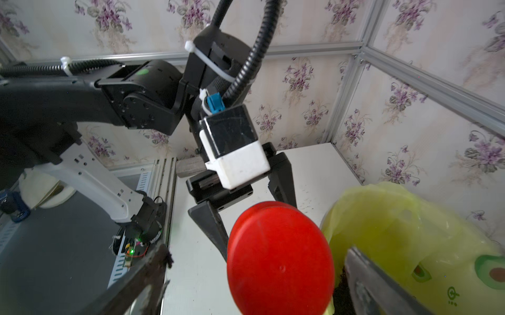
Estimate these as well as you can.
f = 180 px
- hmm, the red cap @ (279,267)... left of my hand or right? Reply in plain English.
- Measured against the claw, the red cap @ (279,267) lies right.
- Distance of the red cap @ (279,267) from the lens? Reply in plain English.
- Looking through the camera, the red cap @ (279,267) is about 10.5 centimetres away.
